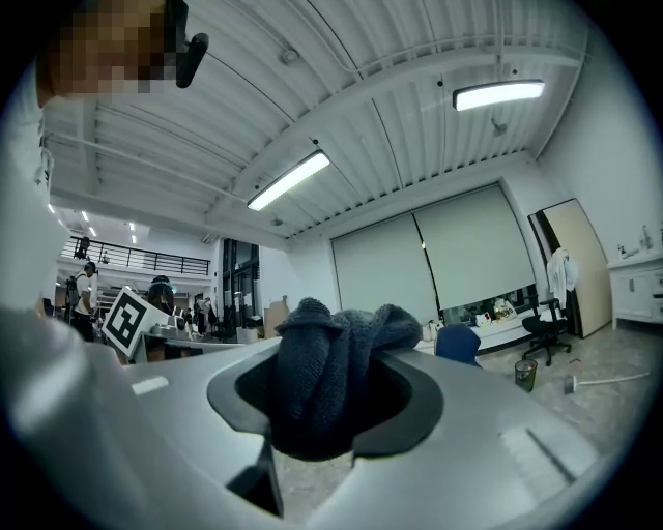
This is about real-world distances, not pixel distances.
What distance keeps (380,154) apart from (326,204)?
131.5 centimetres

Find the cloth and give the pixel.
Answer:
[329, 373]

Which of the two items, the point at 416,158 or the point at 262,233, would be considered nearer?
the point at 416,158

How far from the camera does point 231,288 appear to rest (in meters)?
6.033

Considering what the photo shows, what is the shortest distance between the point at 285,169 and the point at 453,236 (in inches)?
114.02

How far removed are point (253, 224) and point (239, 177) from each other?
145.3 cm

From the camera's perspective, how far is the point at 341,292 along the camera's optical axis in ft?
10.906

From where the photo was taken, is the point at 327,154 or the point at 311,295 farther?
the point at 311,295

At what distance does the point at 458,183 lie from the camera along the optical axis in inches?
81.08

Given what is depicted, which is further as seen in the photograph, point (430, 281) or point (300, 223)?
point (300, 223)

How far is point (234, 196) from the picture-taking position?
5.981ft

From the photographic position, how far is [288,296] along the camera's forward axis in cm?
385.7

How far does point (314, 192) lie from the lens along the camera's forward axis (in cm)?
245.1

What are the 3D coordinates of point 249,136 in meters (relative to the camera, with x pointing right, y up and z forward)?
(-0.849, 1.345, 1.304)

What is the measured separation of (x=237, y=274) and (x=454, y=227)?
23.451ft

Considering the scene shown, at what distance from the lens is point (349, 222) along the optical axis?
3.129 metres

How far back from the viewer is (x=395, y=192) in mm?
2661

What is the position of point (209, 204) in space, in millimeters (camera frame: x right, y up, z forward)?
(-1954, 937, 2133)
